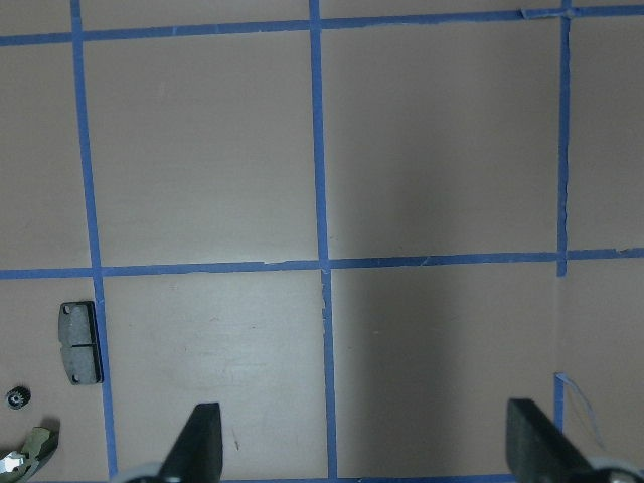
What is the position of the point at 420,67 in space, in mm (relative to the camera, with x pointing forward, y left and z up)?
(460, -94, 173)

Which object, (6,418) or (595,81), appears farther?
(6,418)

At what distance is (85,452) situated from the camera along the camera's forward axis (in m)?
0.51

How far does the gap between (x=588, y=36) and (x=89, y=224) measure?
53.4cm

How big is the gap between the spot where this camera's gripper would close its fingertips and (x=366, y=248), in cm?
32.5

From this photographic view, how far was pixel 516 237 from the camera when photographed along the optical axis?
47.4 cm

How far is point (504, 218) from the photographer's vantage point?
47.3cm

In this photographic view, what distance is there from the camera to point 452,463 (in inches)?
19.64

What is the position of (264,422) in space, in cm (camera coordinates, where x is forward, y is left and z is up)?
(50.0, 6.5, -19.2)

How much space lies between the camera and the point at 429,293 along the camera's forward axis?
482 mm

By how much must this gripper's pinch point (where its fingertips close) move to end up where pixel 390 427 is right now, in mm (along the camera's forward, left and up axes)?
(337, -58, -138)

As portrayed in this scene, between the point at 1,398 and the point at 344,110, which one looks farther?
the point at 1,398

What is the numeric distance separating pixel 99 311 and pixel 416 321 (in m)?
0.33

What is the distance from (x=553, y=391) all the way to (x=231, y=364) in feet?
1.11

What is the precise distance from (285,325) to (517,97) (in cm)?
32.8

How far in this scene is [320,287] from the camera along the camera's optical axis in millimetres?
485

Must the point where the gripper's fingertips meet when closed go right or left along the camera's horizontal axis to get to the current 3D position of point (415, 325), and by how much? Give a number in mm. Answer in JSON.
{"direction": "right", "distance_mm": 82}

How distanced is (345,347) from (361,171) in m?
0.18

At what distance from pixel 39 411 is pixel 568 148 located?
0.62 m

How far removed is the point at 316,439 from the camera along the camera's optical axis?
500 millimetres

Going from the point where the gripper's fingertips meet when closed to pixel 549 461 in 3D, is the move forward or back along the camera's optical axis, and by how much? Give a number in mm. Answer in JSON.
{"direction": "back", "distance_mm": 44}

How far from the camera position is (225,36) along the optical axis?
1.517 feet

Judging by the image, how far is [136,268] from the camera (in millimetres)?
488

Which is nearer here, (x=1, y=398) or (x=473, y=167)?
(x=473, y=167)

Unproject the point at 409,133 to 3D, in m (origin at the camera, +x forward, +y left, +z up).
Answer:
(0.467, -0.084, 0.110)
